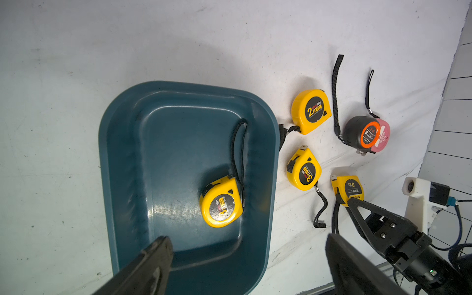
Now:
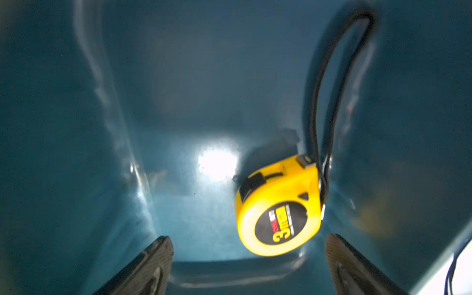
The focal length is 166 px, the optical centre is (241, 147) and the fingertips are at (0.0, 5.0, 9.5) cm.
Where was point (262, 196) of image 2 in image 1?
[212, 192]
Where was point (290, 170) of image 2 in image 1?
[224, 180]
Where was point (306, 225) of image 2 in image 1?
[234, 206]
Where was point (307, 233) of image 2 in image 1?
[235, 211]
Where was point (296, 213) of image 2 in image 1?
[228, 200]
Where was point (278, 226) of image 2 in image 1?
[220, 207]
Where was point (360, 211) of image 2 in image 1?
[261, 201]
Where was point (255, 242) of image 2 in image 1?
[210, 218]
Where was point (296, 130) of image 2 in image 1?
[227, 164]
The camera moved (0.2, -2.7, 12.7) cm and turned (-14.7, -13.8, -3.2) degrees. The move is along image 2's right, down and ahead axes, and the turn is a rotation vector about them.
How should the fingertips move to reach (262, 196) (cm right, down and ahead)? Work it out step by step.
Same point in image 1: (212, 192)
Lens distortion: small
Without the rotation = (212, 192) rotated by (14.7, 13.8, 3.2) degrees = (252, 147)
Shift in y = 147 - 196 = -49 px
Pixels from centre = 147 - 147 = 0 px
Depth = (focal length · move down - pixels from centre · move ahead) / shift = (166 · (-2.7) - 0 · 12.7) / (-49) = (-448.2 - 0) / (-49) = -448.2 / (-49) = 9.1 cm
Right of the camera ≈ 1.2 cm
Down from the camera ≈ 2.5 cm
Offset = (right, down, depth) - fingertips = (1.2, 2.5, 9.1) - (0.0, 5.0, 9.5) = (1.2, -2.5, -0.4) cm
Would closing now pinch that exact spot? no
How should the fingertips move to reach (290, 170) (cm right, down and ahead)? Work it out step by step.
Same point in image 1: (224, 180)
Lens distortion: small
Without the rotation = (224, 180) rotated by (14.7, 13.8, 3.2) degrees = (264, 137)
Shift in y = 137 - 170 = -33 px
Pixels from centre = 137 - 147 = -10 px
Depth = (focal length · move down - pixels from centre · move ahead) / shift = (166 · (-2.7) - (-10) · 12.7) / (-33) = (-448.2 - (-127)) / (-33) = -321.2 / (-33) = 9.7 cm
Right of the camera = (x - centre x) · depth / focal length = (290 - 241) · 9.7 / 166 = 2.9 cm
Down from the camera = (y - centre y) · depth / focal length = (170 - 147) · 9.7 / 166 = 1.3 cm
Offset = (right, down, depth) - fingertips = (2.9, 1.3, 9.7) - (0.0, 5.0, 9.5) = (2.9, -3.7, 0.2) cm
Would closing now pinch that exact spot? no
